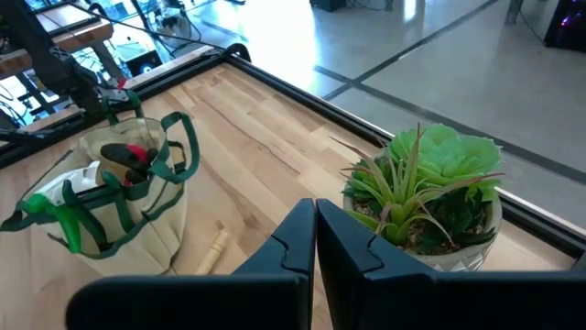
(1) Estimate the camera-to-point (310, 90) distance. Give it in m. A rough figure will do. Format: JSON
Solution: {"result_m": 2.2}
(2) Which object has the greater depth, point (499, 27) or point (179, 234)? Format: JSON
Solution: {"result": "point (499, 27)"}
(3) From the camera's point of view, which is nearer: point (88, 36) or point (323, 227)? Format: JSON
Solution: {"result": "point (323, 227)"}
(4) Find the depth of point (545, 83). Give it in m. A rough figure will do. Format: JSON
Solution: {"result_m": 1.8}
